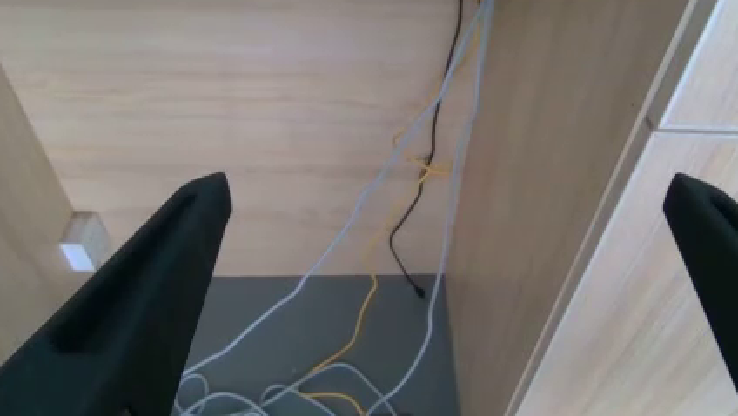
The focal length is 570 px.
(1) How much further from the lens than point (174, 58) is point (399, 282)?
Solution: 33.7 centimetres
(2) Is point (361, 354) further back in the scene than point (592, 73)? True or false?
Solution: True
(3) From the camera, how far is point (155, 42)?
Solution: 90.3 centimetres
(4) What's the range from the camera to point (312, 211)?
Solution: 114.9 centimetres
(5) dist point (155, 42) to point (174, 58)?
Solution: 3.4 centimetres
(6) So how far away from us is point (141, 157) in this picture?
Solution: 106.1 centimetres
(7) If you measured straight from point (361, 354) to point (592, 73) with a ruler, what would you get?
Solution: 81.2 centimetres
